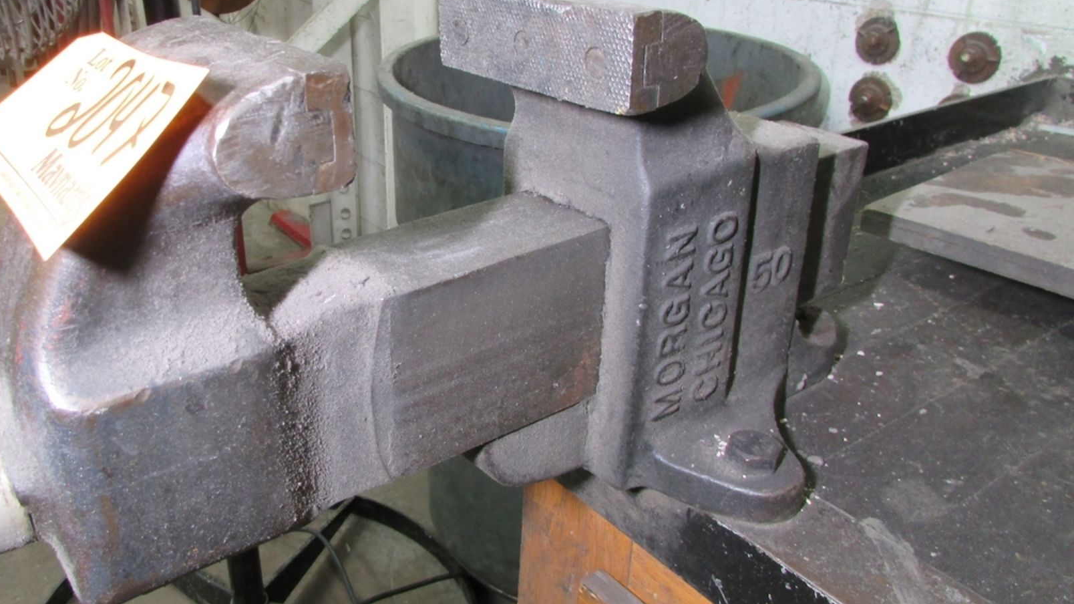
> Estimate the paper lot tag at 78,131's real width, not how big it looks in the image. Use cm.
7.3 cm.
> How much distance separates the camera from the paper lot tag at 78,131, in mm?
586 mm.
